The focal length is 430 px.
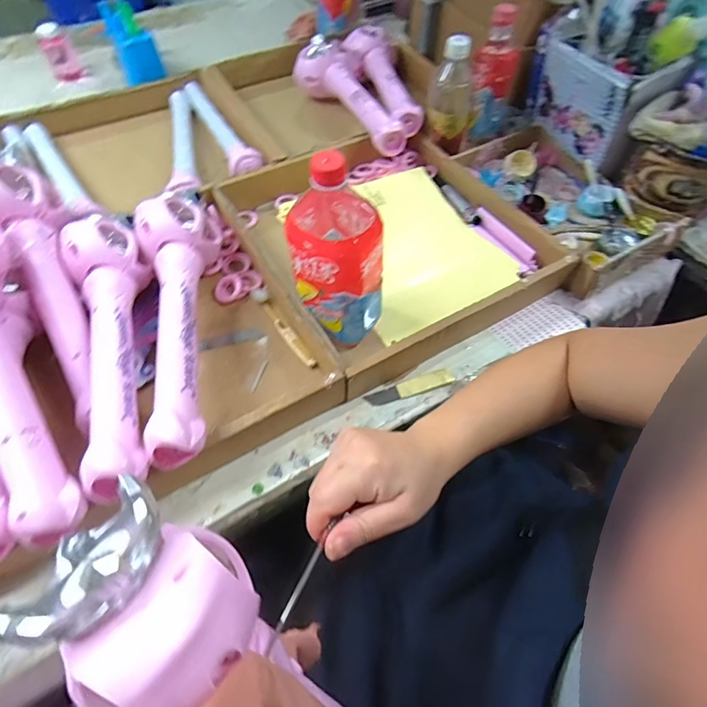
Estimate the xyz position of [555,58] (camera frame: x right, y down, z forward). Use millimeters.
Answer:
(296, -433, 635)

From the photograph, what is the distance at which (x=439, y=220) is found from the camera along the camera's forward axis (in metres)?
0.640

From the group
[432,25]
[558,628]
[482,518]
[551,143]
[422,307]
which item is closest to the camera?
[558,628]

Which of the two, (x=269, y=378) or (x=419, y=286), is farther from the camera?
(x=419, y=286)

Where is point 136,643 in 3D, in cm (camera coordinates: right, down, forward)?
(-9.0, 12.1, 18.0)

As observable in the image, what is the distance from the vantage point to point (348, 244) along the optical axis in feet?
1.322

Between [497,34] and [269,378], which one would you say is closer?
[269,378]

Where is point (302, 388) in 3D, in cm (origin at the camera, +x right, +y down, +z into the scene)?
(-5.8, 4.1, 49.7)

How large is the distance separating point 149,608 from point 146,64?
0.948 metres

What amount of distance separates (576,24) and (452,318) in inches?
19.30

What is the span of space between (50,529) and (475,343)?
0.455 metres

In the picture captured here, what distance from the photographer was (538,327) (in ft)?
1.810

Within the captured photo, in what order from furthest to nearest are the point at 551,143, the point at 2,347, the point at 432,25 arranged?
the point at 432,25
the point at 551,143
the point at 2,347

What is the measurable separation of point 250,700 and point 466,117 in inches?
30.60

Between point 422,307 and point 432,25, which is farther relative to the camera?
point 432,25

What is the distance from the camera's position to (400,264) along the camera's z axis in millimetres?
618

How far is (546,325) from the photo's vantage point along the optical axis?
553 mm

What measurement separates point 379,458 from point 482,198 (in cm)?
51.4

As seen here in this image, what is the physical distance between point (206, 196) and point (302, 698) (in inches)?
22.88

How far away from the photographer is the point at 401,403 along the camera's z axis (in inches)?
19.27

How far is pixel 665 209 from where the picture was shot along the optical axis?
62.3 cm

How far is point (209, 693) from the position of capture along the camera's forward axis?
18.7 cm

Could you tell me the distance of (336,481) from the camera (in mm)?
278
